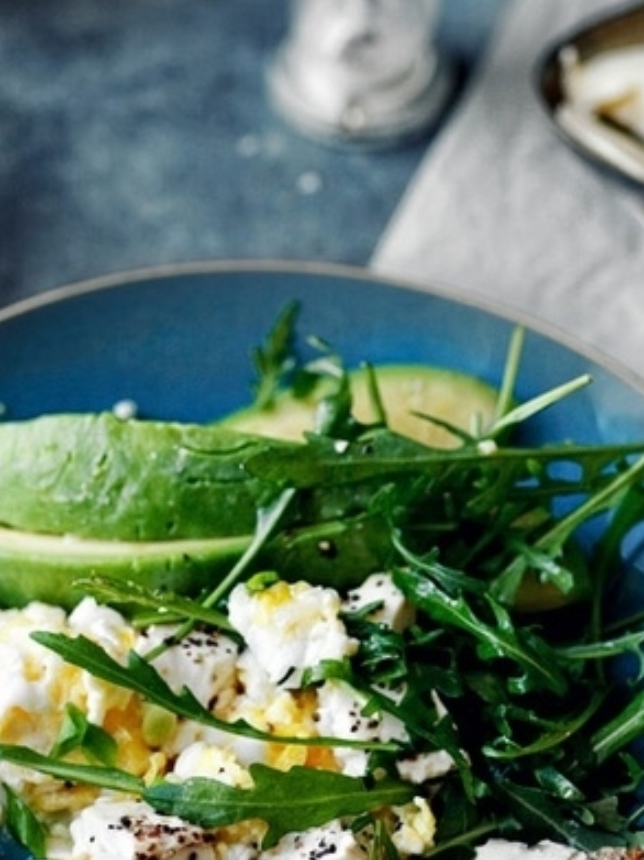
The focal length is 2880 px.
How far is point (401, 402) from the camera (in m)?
0.730
